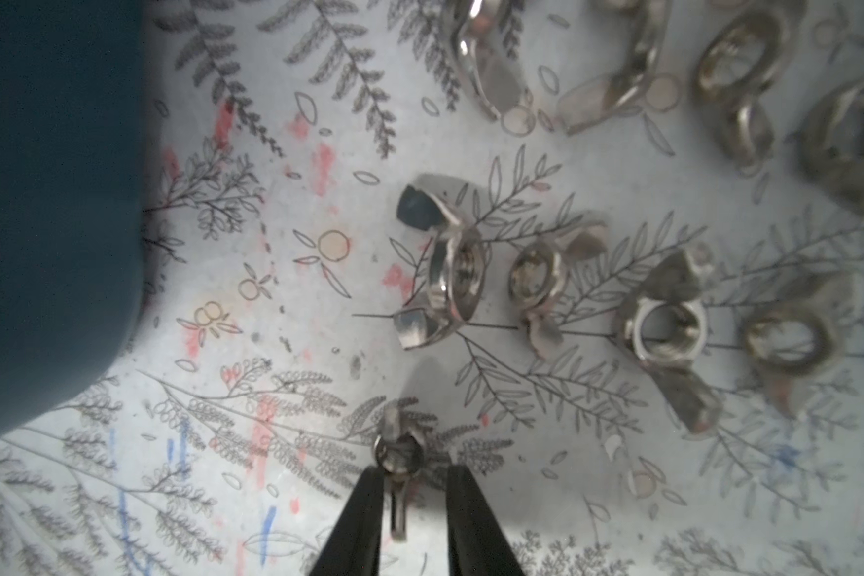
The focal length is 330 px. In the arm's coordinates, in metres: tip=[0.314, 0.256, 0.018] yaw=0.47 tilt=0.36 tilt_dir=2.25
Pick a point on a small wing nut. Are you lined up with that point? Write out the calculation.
Small wing nut: at (400, 456)
Spot straight below the gripper: (417, 480)
Offset right in the picture ≈ -0.004 m
Offset up in the picture ≈ 0.007 m
Picture right, in the arm's axes = (cos(yaw), sin(yaw)) = (cos(0.47), sin(0.47)) = (0.892, 0.453)
Picture up, in the arm's axes = (-sin(yaw), cos(yaw)) = (-0.453, 0.892)
Move = offset right × picture right + offset up × picture up = -0.004 × (0.892, 0.453) + 0.007 × (-0.453, 0.892) = (-0.007, 0.004) m
New position = tip + move = (0.314, 0.256) + (-0.007, 0.004) = (0.307, 0.260) m
Distance to move = √((-0.007)² + 0.004²) = 0.008 m
Lined up (within 0.02 m)? 0.008 < 0.02, so yes
